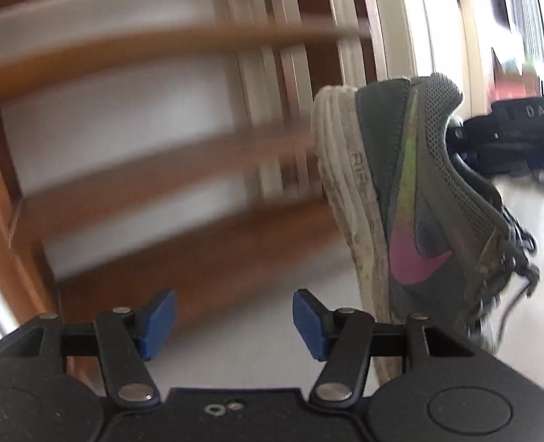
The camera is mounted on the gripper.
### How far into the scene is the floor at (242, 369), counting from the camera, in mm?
468 millimeters

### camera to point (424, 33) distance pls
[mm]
1258 millimeters

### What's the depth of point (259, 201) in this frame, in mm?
821 millimeters

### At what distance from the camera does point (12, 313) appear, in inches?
11.4 inches

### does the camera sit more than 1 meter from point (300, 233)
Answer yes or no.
no

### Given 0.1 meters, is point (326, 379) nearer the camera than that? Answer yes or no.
yes

